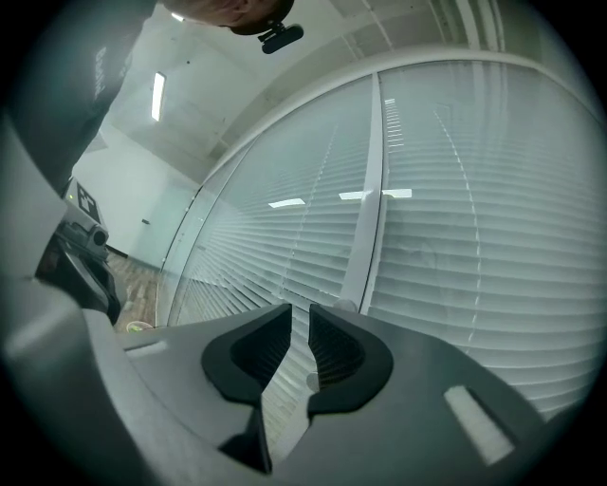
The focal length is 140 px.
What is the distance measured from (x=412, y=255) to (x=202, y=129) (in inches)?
149.78

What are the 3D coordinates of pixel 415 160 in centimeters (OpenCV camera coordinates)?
(20.7, -14.8, 20.6)

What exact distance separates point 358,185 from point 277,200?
0.875 ft

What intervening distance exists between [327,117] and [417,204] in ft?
1.961

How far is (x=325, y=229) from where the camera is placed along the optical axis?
0.958 ft

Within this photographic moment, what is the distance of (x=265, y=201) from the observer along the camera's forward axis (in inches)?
19.65

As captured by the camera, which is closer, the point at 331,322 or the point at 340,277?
the point at 331,322

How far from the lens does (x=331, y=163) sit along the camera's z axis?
36.6 centimetres

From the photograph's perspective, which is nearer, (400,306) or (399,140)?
(400,306)

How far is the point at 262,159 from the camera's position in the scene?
732 mm

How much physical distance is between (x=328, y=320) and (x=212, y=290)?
54.6cm

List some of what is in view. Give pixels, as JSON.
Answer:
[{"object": "knob", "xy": [313, 382]}]

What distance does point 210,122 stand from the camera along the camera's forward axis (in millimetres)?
1981

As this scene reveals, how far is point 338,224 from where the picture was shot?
27.6cm

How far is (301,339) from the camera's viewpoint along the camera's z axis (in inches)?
8.83

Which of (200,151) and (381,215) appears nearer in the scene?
(381,215)

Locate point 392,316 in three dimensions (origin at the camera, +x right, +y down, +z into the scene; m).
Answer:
(0.110, 0.096, 0.151)

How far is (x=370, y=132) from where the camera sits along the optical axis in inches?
12.40
